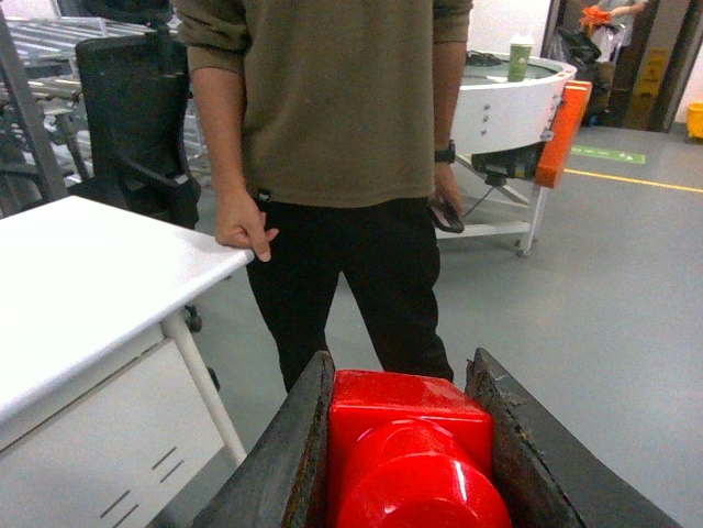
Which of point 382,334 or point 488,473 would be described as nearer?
point 488,473

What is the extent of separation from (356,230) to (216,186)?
0.251m

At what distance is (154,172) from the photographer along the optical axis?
1.458 meters

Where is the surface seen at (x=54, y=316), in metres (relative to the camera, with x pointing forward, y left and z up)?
(0.575, 0.393, -0.054)

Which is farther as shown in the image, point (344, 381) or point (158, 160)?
point (158, 160)

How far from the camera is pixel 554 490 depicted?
6.5 centimetres

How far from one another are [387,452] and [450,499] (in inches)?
0.53

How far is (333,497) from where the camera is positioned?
76mm

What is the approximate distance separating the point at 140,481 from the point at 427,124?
2.548 ft

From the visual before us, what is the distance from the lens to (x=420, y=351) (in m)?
0.997

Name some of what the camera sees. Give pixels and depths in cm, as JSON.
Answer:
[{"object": "red block", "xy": [409, 446], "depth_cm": 7.4}]

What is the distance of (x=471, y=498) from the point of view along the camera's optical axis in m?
0.064

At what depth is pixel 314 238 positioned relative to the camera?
2.668 feet

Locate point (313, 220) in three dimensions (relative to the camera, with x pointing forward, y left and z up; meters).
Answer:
(0.788, 0.077, 0.097)

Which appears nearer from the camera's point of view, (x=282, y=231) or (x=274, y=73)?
(x=274, y=73)

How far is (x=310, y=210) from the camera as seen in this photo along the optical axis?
0.776m

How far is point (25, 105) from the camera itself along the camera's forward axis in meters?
1.059
